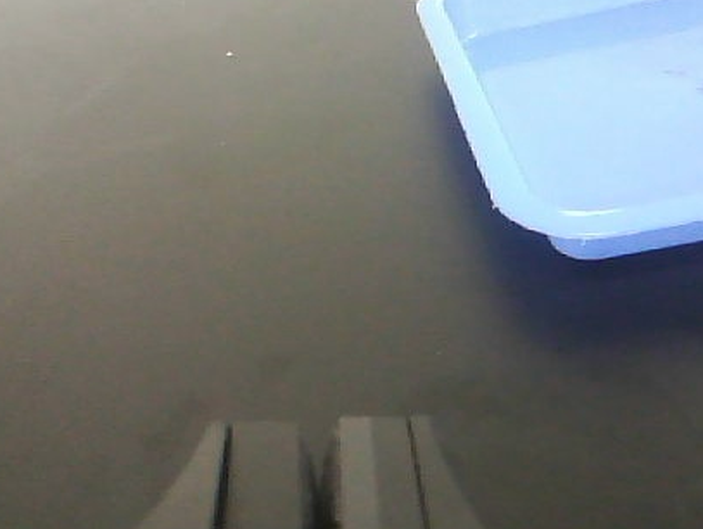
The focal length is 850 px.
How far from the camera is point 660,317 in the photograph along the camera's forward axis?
0.970 ft

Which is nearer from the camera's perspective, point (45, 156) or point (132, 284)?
point (132, 284)

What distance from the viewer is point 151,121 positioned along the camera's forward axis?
485 mm

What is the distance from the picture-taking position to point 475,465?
10.27 inches

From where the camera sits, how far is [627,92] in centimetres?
41.3

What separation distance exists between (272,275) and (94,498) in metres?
0.116

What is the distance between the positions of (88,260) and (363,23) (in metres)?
0.253

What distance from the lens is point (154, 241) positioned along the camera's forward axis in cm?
38.7

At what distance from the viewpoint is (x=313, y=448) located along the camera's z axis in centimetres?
27.8

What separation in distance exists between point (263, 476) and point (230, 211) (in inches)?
11.95

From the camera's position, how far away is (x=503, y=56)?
0.465 meters

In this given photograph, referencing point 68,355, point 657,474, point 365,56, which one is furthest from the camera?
point 365,56

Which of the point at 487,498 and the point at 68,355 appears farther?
the point at 68,355

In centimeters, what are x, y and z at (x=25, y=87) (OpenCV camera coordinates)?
(-21.7, -11.8, 55.9)

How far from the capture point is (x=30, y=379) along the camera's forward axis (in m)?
0.326

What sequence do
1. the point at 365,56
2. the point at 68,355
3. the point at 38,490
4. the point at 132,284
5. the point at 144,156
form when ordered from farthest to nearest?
the point at 365,56, the point at 144,156, the point at 132,284, the point at 68,355, the point at 38,490

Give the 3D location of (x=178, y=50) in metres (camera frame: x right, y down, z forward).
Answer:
(-0.115, -0.142, 0.562)

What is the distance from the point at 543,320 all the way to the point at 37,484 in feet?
0.601

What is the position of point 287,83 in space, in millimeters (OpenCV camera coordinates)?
(-37, -105, 493)

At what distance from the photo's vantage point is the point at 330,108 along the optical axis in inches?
18.08

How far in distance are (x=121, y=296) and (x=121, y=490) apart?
0.104 metres
